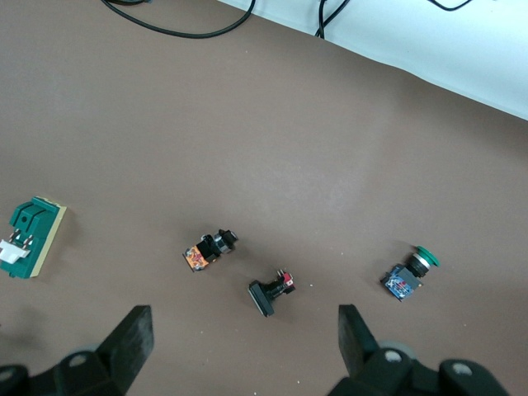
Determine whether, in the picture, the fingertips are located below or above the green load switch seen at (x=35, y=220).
Below.
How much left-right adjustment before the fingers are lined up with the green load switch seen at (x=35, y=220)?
Left: 32.4 centimetres.
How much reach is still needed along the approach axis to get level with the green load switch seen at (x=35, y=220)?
30.4 centimetres.
